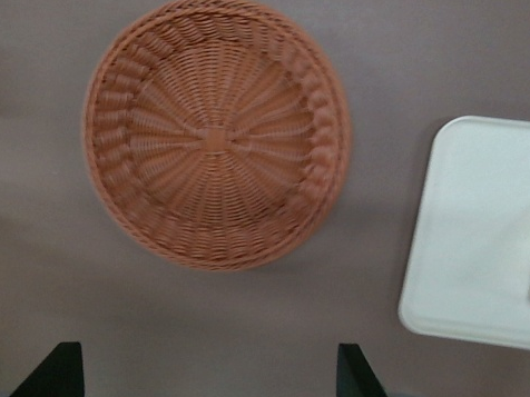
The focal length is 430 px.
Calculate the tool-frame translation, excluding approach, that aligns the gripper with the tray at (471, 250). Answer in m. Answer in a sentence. Move the gripper 0.283 metres right and 0.053 metres down.
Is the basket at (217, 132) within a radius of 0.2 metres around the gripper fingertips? Nope
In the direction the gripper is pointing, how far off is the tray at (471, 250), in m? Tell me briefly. 0.342 metres from the fingertips.
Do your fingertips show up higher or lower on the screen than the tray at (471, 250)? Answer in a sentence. The fingertips are lower in the image.
